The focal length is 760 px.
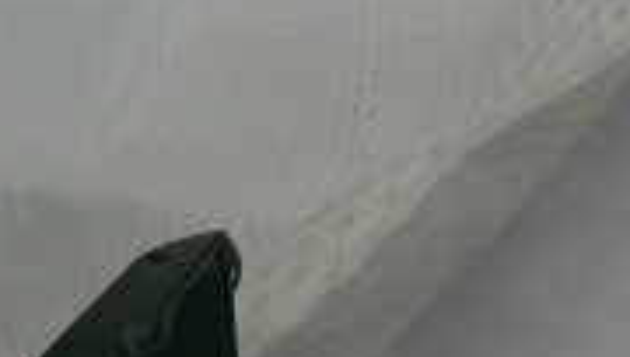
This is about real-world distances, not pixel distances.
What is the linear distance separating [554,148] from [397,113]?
0.161 ft

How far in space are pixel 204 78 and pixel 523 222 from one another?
12.7 cm

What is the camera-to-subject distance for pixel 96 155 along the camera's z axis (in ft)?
0.896

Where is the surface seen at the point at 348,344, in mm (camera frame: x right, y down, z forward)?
(9, 42, 190)

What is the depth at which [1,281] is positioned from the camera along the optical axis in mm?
267

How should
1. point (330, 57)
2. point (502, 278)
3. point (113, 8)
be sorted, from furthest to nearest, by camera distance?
point (113, 8) > point (330, 57) > point (502, 278)

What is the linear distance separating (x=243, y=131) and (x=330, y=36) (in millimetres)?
40

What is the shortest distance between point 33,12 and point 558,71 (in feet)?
0.756

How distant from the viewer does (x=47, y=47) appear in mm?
319

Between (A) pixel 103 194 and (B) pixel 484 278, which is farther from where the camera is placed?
(A) pixel 103 194

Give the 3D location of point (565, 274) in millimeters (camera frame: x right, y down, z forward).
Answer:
(59, 22, 171)

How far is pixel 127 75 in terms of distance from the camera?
0.286m

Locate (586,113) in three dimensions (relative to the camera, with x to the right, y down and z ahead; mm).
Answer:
(69, -16, 187)

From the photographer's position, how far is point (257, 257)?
0.702 feet

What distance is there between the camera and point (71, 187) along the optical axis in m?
0.271

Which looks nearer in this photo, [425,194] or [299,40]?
[425,194]

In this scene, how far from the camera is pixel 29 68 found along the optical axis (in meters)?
0.319

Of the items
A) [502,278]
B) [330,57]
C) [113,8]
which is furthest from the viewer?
[113,8]

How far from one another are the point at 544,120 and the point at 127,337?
13.7cm

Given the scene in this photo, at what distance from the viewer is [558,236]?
17.7 centimetres

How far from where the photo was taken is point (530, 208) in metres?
0.183

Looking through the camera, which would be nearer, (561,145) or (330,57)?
(561,145)

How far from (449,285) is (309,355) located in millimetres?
40
